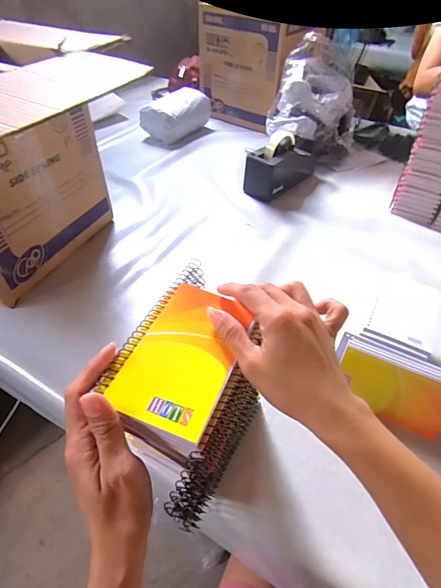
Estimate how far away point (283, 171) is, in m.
0.79
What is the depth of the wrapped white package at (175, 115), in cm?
103.7
